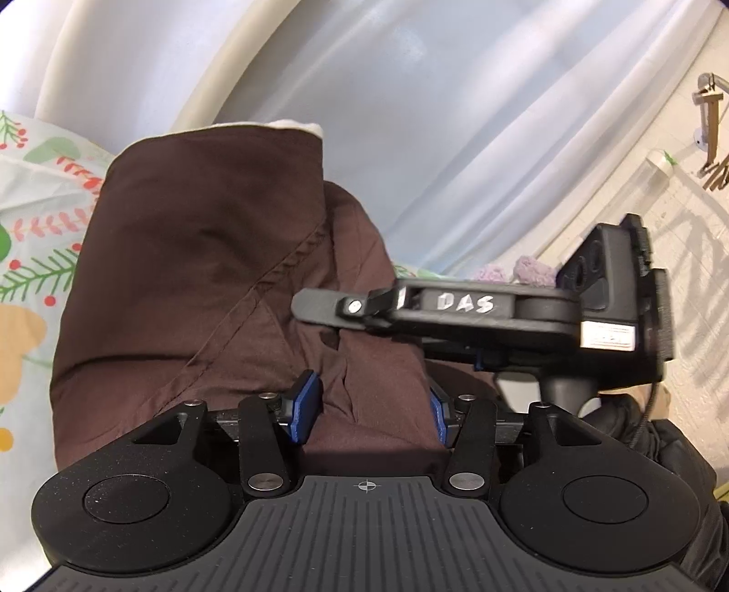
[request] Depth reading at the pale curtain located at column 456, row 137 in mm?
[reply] About 512 mm
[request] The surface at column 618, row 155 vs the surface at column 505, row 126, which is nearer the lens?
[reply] The surface at column 505, row 126
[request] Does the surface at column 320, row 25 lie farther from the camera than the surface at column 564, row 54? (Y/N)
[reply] N
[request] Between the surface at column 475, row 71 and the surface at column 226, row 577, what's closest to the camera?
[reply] The surface at column 226, row 577
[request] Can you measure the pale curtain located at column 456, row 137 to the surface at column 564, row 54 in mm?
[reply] About 267 mm
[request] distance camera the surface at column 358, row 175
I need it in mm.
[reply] About 537 mm
